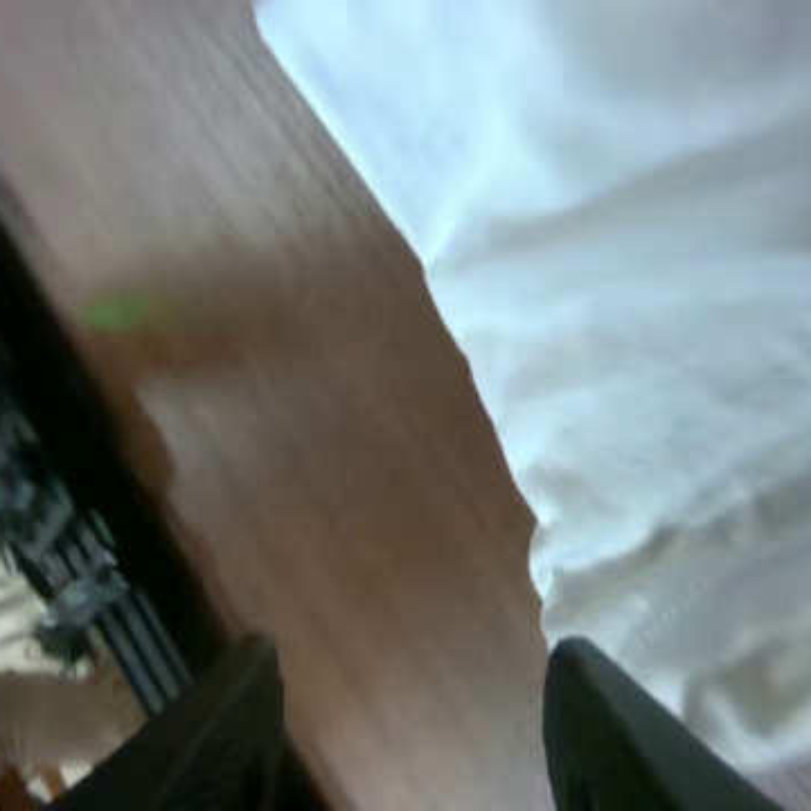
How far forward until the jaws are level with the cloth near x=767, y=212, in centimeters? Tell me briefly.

The gripper's remaining advance to be level with the cloth near x=767, y=212 is 9.2 cm.

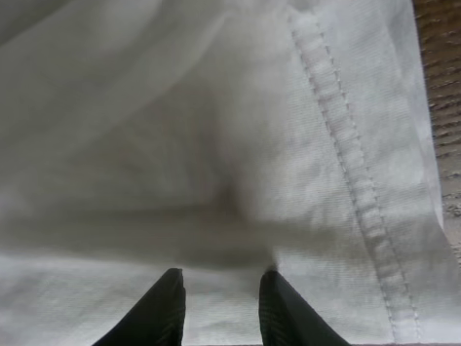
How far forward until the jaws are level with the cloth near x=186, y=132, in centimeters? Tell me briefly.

The gripper's remaining advance to be level with the cloth near x=186, y=132 is 2.0 cm.

